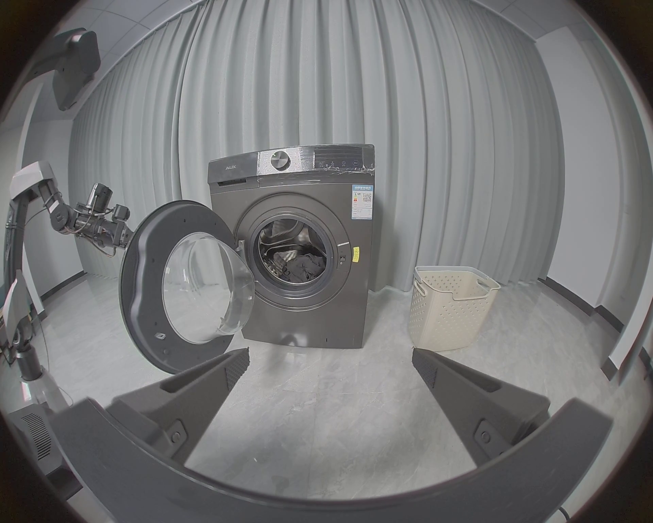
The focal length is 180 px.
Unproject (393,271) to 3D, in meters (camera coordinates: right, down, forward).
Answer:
(0.486, 0.069, 1.249)

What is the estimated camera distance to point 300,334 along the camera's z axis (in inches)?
29.76

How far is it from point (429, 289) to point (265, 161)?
76.2cm

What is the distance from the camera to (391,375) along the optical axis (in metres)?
0.630

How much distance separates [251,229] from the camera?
1.984ft

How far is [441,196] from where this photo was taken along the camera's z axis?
0.993 m

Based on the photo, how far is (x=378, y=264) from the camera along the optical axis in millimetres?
1173

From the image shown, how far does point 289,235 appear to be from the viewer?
0.894 meters

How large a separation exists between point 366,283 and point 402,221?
687 mm

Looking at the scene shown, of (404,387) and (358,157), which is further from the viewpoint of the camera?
(404,387)

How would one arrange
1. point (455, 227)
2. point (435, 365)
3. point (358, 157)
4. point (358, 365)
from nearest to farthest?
point (435, 365)
point (358, 157)
point (358, 365)
point (455, 227)

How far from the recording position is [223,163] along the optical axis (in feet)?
1.691

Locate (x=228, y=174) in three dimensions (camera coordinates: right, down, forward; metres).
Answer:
(-0.337, -0.299, 0.521)

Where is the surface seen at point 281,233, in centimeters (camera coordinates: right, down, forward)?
(-23.7, -14.6, 90.0)

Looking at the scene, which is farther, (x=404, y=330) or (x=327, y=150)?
(x=404, y=330)

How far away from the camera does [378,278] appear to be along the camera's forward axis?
3.977 ft

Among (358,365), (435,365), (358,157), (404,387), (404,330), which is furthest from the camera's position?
(404,330)

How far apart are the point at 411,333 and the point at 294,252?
0.741 meters

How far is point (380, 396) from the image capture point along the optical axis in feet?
1.808

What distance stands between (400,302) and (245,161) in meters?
1.167

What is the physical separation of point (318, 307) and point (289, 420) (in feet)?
1.422

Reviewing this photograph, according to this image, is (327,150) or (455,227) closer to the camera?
(327,150)

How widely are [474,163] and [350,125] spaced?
897 mm
